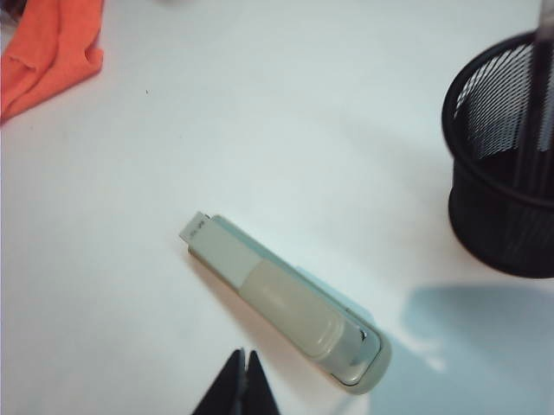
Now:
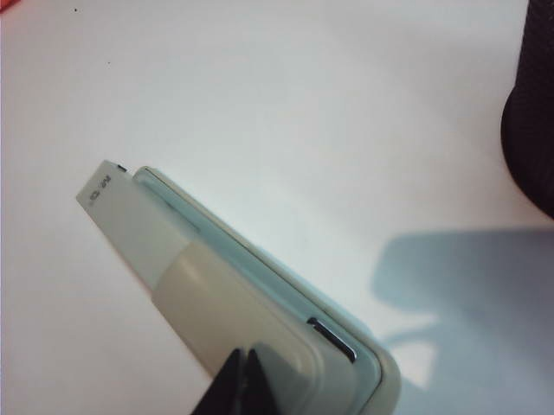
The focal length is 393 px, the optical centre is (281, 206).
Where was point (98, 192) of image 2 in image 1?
[196, 231]
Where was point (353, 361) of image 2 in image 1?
[364, 338]
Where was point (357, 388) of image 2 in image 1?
[367, 353]
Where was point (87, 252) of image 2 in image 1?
[176, 272]
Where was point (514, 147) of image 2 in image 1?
[456, 218]
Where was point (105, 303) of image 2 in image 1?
[192, 307]
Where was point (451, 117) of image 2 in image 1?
[421, 197]
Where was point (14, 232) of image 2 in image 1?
[113, 257]
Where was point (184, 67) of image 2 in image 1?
[245, 149]
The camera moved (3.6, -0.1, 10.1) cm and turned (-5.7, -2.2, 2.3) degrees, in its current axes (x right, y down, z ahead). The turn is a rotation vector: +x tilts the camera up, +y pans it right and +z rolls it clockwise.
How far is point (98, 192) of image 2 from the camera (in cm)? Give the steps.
Match in image 1: (196, 231)
Lens distortion: small
Without the rotation = (196, 231) rotated by (5.7, 2.2, -2.3) degrees = (212, 195)
Shift in x = 212 - 98 = 114 px
Pixels from centre = 212 - 281 = -69 px
Depth = (focal length · move right - pixels from centre · move ahead) / shift = (393 · 3.6 - (-69) · 10.1) / 114 = (1414.8 - (-696.9)) / 114 = 2111.7 / 114 = 18.5 cm
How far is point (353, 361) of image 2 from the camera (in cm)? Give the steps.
Match in image 1: (364, 338)
Lens distortion: small
Without the rotation = (364, 338) rotated by (5.7, 2.2, -2.3) degrees = (382, 293)
Shift in y = 293 - 361 = -68 px
Pixels from centre = 293 - 206 = 87 px
Depth = (focal length · move down - pixels from centre · move ahead) / shift = (393 · (-0.1) - 87 · 10.1) / (-68) = (-39.3 - 878.7) / (-68) = -918 / (-68) = 13.5 cm
